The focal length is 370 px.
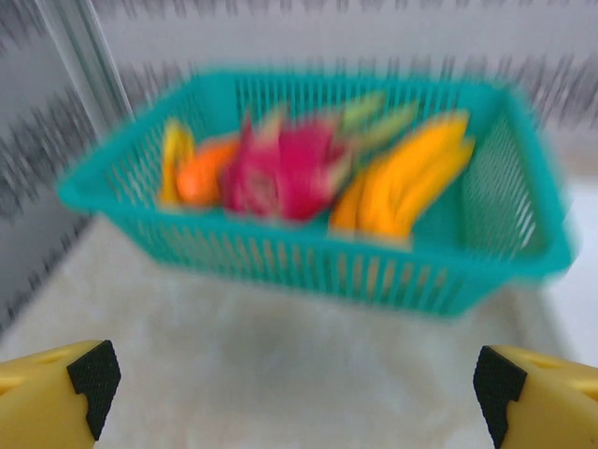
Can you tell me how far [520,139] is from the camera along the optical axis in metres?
0.287

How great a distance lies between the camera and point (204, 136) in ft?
1.437

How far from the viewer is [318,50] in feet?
1.363

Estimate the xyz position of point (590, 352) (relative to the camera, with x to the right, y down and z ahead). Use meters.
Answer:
(0.214, 0.089, 0.262)

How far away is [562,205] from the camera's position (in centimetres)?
22.5

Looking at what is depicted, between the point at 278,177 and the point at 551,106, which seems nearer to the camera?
the point at 278,177

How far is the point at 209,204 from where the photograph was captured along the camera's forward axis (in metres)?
0.355

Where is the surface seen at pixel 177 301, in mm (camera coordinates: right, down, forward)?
(-101, 65, 323)

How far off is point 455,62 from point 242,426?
1.353ft

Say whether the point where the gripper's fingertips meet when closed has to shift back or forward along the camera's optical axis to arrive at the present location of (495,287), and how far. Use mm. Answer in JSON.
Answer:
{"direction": "forward", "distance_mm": 129}

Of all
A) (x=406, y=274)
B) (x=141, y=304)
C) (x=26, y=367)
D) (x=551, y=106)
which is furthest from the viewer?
(x=551, y=106)

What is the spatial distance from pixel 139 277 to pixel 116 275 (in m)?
0.025

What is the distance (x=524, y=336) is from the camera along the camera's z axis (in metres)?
0.275

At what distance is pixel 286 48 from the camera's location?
419mm

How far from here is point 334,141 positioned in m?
0.354

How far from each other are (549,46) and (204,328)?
0.443m

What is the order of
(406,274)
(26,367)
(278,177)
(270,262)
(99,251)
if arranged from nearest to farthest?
(26,367) < (406,274) < (270,262) < (278,177) < (99,251)

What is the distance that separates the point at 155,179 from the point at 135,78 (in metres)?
0.196

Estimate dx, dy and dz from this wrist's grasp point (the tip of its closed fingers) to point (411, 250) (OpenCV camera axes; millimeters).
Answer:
(65, -22, 111)

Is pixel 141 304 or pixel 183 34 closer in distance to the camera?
pixel 141 304

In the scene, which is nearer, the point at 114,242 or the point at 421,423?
the point at 421,423

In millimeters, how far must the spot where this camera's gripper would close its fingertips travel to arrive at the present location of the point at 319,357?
194

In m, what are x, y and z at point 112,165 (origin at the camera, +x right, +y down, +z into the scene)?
(-0.155, -0.054, 0.315)

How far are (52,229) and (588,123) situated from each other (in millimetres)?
635

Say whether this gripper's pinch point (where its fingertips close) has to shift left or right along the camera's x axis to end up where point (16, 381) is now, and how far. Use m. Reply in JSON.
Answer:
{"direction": "left", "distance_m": 0.054}

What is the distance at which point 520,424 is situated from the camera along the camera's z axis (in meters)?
0.077

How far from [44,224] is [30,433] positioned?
1.368 ft
